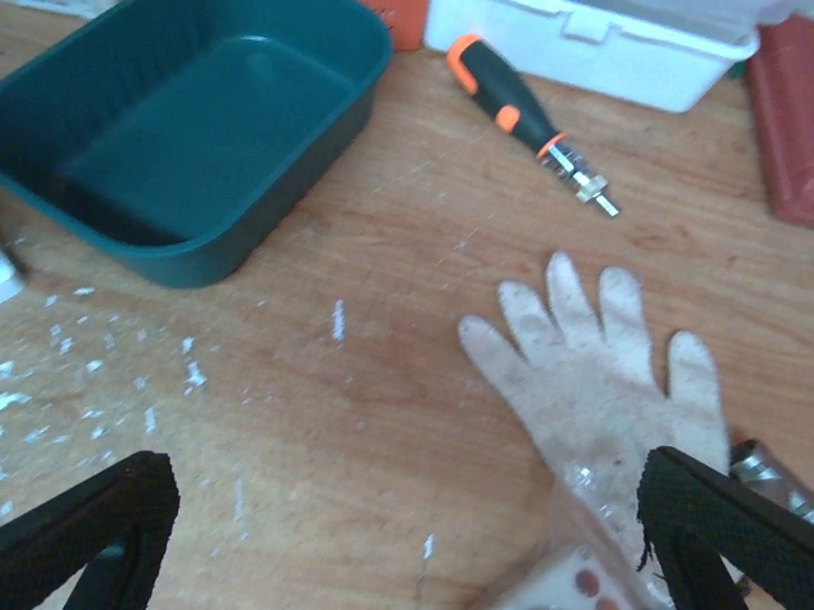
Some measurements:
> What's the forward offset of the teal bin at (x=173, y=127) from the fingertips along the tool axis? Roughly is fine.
30 centimeters
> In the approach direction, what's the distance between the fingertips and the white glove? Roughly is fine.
18 centimeters
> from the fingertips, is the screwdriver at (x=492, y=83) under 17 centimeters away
nope
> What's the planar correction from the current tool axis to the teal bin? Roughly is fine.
17 centimeters to the left and 3 centimeters up
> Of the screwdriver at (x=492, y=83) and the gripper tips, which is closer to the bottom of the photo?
the gripper tips
